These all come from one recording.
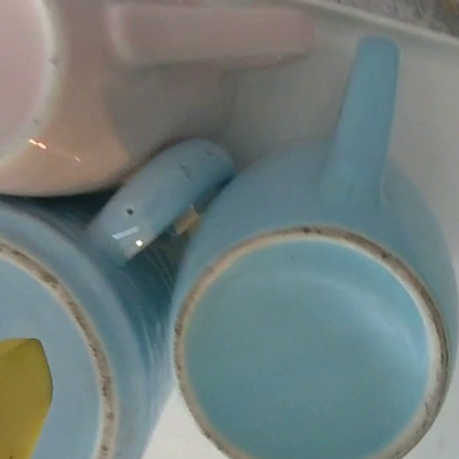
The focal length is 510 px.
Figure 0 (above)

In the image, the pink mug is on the left.
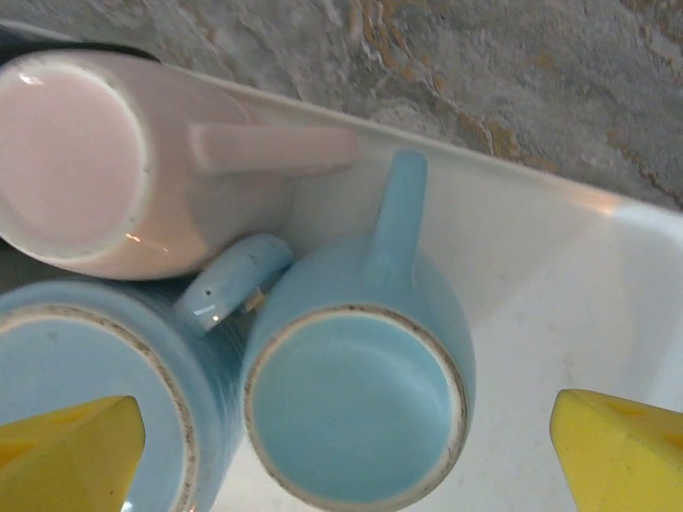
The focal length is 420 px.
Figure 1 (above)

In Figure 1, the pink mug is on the left.
